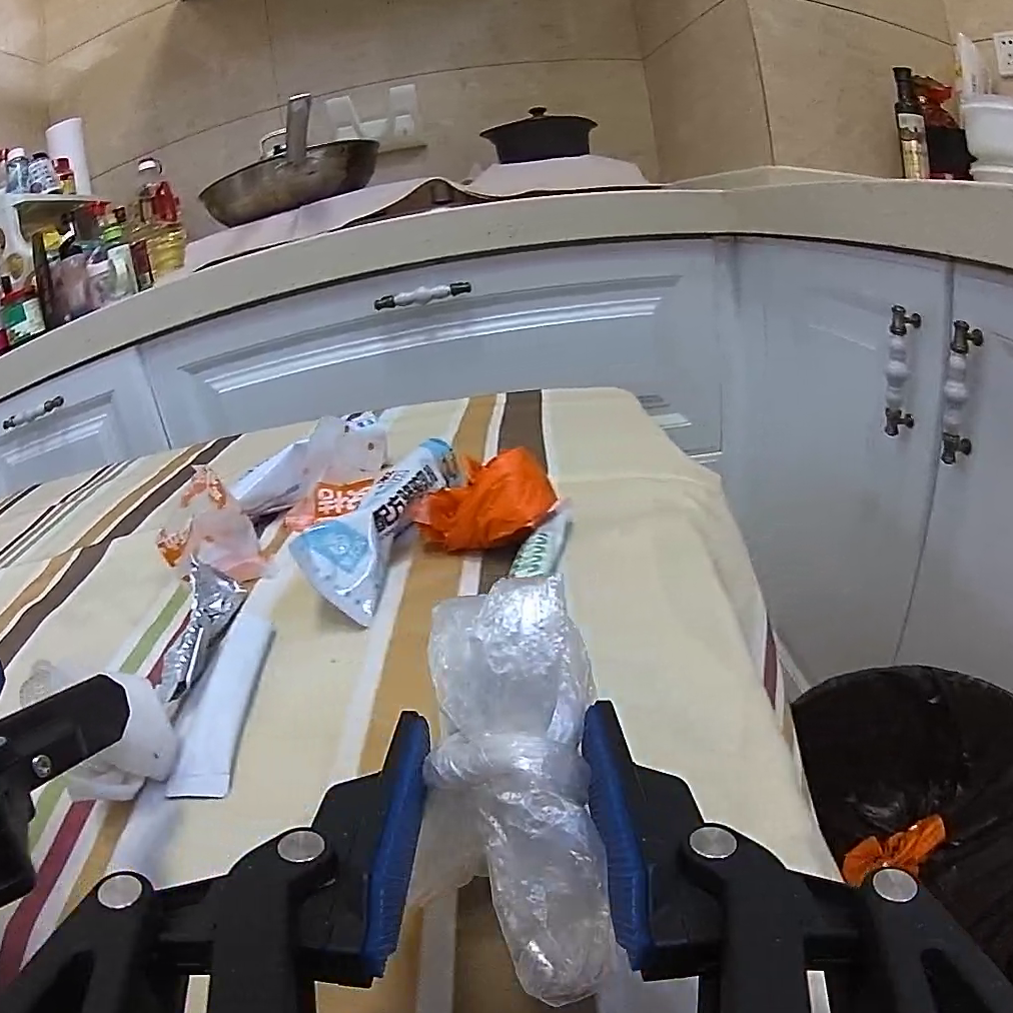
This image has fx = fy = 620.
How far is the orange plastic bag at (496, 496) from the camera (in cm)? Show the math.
Physical size ≈ 5.5 cm
Edge pixels: (440, 545), (536, 462)
Apparent size = √((536 - 440)² + (545 - 462)²) = 127 px
Distance from the camera = focal length · physical size / apparent size = 620 · 5.5 / 127 = 26.9 cm
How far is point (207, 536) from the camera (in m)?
0.256
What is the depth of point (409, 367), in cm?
74.5
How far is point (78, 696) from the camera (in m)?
0.126
